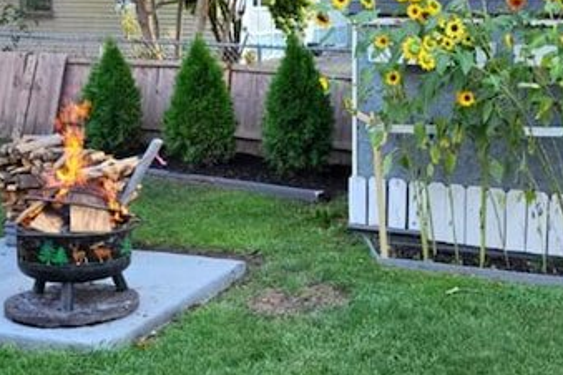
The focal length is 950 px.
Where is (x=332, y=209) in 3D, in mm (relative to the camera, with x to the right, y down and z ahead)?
(395, 172, 7255)

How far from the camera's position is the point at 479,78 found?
207 inches

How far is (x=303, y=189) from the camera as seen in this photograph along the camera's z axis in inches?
319

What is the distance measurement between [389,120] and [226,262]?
4.24ft

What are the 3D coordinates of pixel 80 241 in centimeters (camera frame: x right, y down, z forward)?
(-94, 25, 452)

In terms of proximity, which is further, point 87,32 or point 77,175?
point 87,32

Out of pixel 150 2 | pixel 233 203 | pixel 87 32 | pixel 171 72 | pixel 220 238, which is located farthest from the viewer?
pixel 87 32

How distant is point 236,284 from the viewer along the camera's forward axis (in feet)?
17.8

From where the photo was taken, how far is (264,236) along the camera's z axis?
21.4 ft

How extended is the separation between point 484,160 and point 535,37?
2.78 feet

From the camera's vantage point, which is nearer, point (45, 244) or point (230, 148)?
point (45, 244)

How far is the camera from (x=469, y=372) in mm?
4012

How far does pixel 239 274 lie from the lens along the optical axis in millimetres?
5554

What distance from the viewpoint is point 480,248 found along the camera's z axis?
581 cm

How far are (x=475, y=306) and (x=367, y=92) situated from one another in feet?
5.27

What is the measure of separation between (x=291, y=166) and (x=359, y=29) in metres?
2.62

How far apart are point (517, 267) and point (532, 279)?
32 cm

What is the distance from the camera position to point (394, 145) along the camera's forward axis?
622cm

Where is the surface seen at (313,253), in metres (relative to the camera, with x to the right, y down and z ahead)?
(0.20, 0.42, 6.07)

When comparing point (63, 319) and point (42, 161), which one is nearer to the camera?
point (63, 319)

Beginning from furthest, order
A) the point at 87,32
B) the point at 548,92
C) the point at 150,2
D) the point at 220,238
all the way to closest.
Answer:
1. the point at 87,32
2. the point at 150,2
3. the point at 220,238
4. the point at 548,92

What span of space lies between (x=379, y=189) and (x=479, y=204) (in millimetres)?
630

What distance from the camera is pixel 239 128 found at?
928 cm
